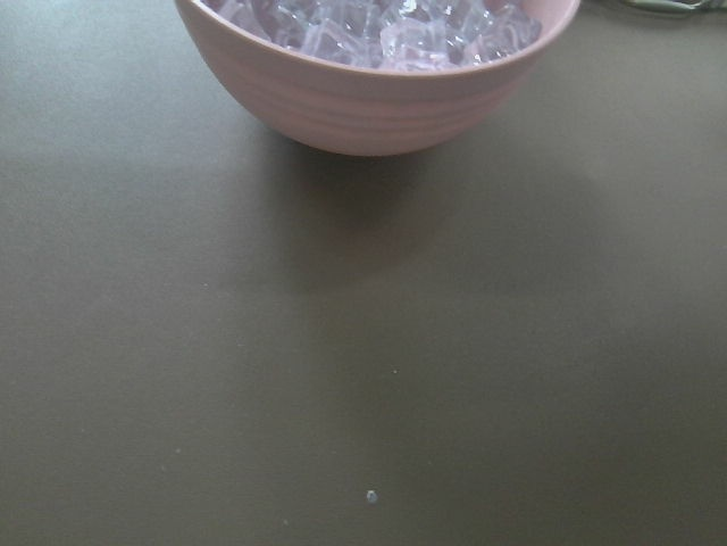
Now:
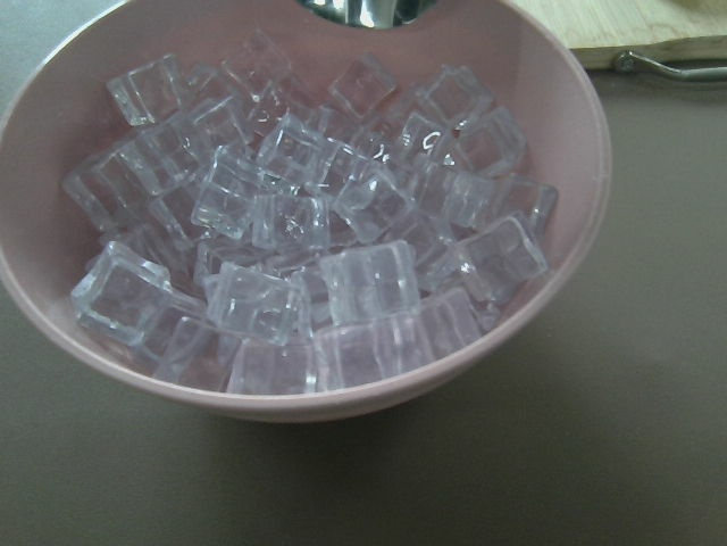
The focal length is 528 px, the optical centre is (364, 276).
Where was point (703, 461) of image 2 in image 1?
[657, 287]
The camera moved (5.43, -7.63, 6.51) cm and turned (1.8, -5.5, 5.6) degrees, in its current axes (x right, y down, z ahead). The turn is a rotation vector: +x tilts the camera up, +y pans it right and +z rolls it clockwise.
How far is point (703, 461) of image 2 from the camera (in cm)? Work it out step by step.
Match in image 1: (657, 287)
Lens distortion: small
With the camera's turn undone = (657, 287) rotated by (-1.8, 5.5, -5.6) degrees = (728, 272)
Parallax in y = 272 − 461 = -189 px
Pixels from centre = 272 − 276 = -4 px
Depth = (focal length × move down − pixels from centre × move ahead) ÷ parallax = (528 × (-7.63) − (-4) × 6.51) ÷ (-189) = (-4028.64 − (-26.04)) ÷ (-189) = -4002.6 ÷ (-189) = 21.2 cm
